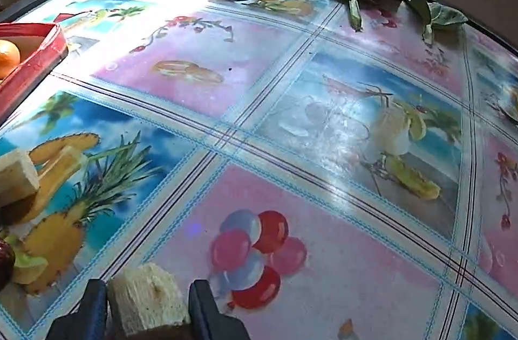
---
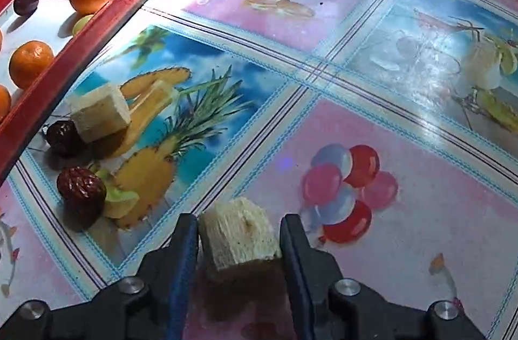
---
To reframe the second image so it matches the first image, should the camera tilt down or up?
up
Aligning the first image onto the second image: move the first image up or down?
up
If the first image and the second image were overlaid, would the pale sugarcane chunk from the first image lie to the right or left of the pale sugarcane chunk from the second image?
left
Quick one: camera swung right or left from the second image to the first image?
right
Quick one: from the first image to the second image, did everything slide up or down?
up
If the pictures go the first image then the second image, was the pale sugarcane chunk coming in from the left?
yes
